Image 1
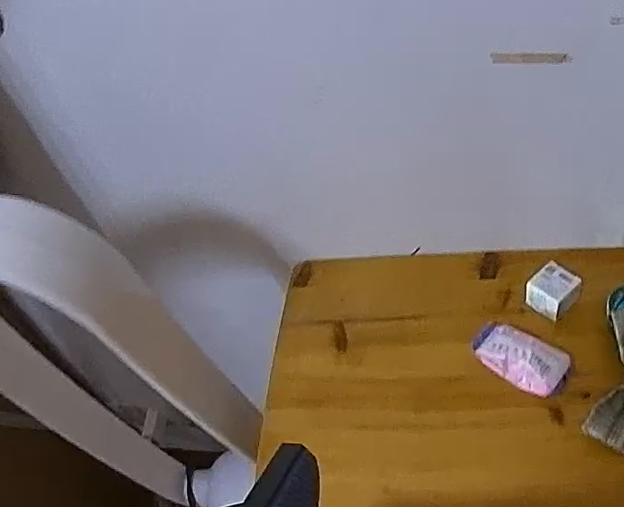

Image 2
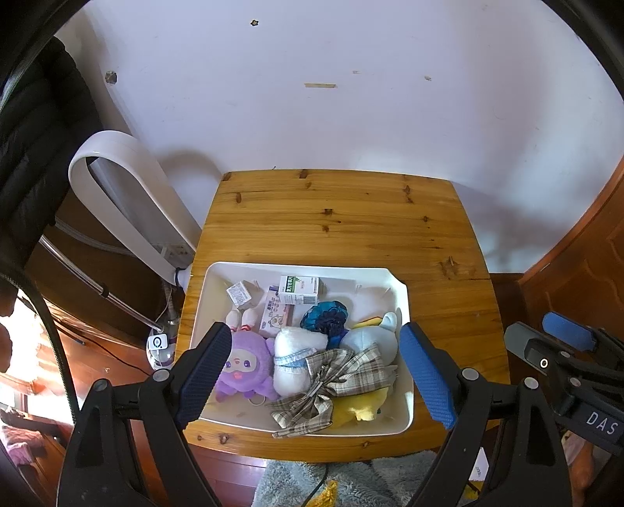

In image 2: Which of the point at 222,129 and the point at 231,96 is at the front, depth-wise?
The point at 231,96.
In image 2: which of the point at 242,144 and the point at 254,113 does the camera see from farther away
The point at 242,144.
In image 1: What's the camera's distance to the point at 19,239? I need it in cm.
30.9 centimeters.
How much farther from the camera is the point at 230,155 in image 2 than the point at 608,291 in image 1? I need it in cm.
7.4 centimeters.
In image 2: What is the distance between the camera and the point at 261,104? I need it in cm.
43.2 centimeters.
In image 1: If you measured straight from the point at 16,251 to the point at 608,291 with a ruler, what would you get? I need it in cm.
48.5 centimeters.
